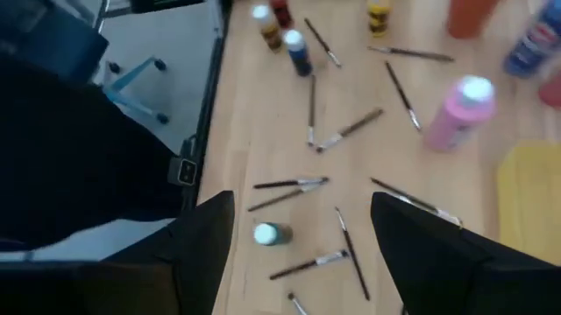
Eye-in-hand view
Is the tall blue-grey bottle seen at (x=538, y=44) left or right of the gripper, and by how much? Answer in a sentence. Centering the tool tip on the tall blue-grey bottle seen at (x=538, y=44) calls for a sideways translation of 12.7 in right.
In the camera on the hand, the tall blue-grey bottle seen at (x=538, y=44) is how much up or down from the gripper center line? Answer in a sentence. In the gripper's frame, the tall blue-grey bottle seen at (x=538, y=44)'s up/down displacement from the approach line is 2.4 in up.
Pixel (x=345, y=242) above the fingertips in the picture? No.
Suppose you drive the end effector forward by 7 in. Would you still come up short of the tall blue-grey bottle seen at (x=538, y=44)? yes
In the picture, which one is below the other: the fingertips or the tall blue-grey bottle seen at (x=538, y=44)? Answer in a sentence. The fingertips appear below the tall blue-grey bottle seen at (x=538, y=44) in the picture.
